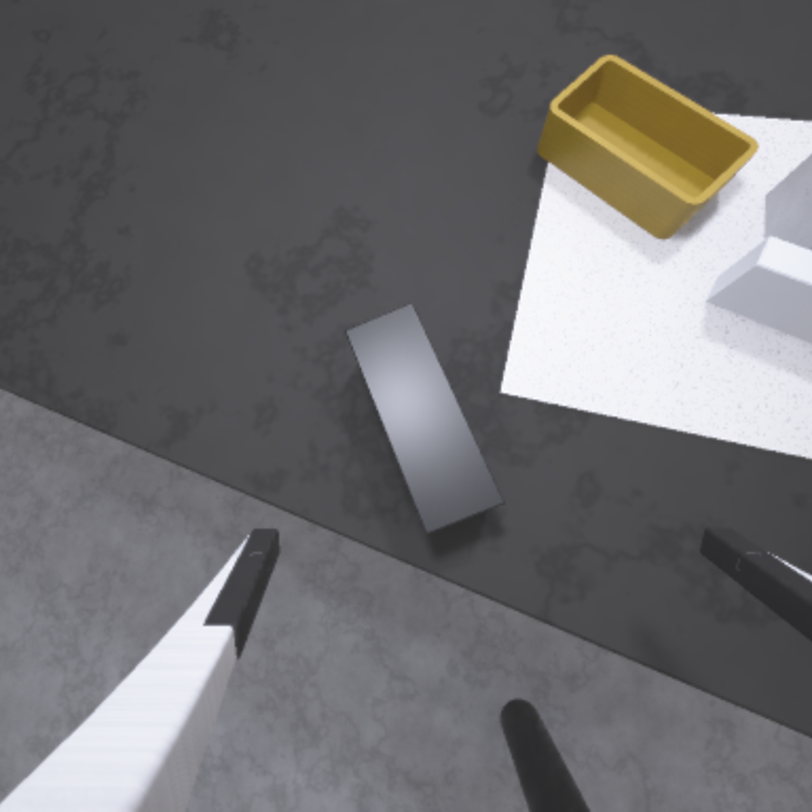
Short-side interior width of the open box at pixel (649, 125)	4.7 centimetres
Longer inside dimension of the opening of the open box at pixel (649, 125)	9.8 centimetres
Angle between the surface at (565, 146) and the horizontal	90°
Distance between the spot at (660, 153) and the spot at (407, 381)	23.2 centimetres
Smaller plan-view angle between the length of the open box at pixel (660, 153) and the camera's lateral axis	47°
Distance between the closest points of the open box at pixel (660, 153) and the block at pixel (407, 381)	15.0 centimetres
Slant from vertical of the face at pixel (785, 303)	0°
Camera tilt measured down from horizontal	77°
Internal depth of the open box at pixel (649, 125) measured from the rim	2.7 centimetres
